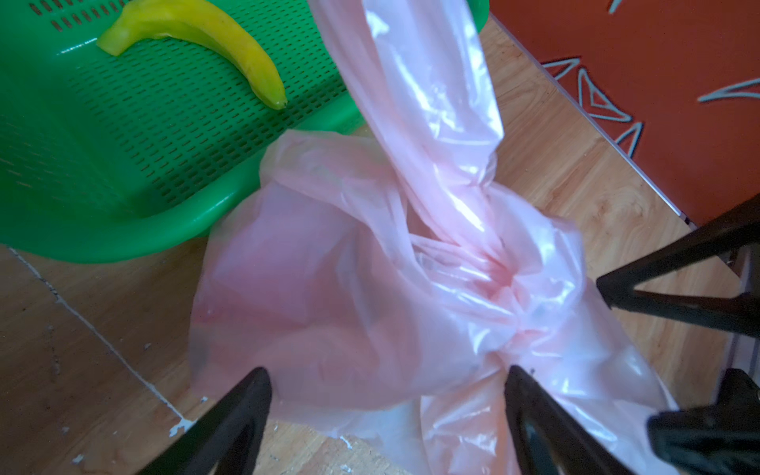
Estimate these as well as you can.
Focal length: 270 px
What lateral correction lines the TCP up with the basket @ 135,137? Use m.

left by 0.20

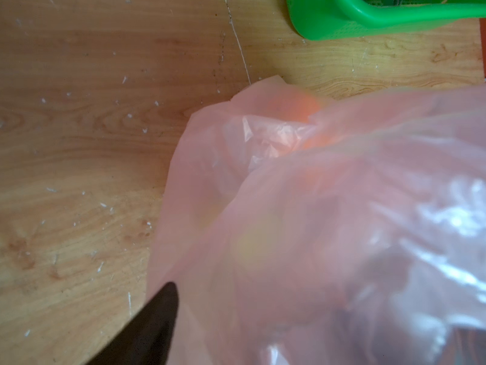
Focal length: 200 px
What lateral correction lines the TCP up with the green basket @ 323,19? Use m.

right by 0.08

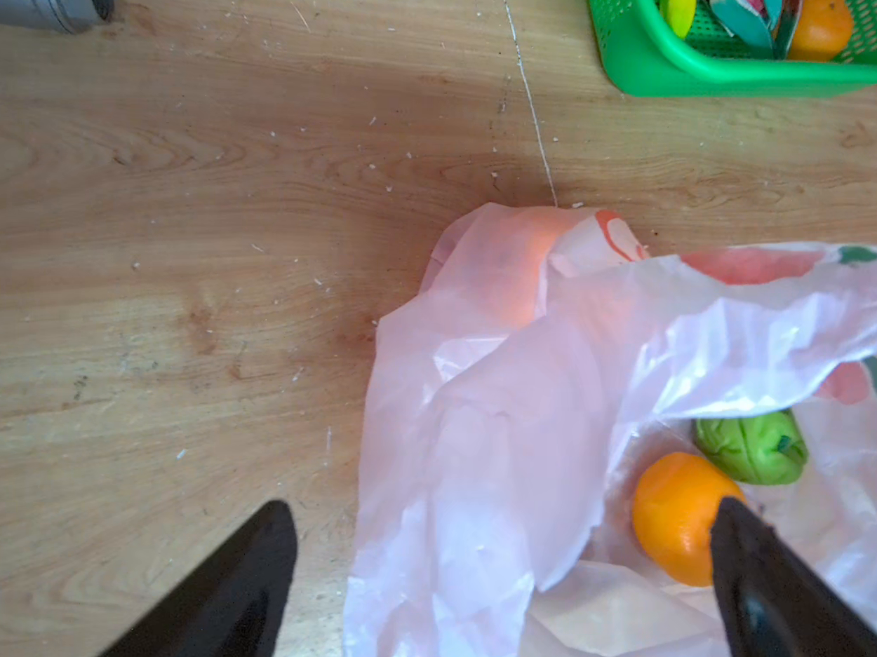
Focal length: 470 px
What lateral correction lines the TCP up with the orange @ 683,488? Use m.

right by 0.11

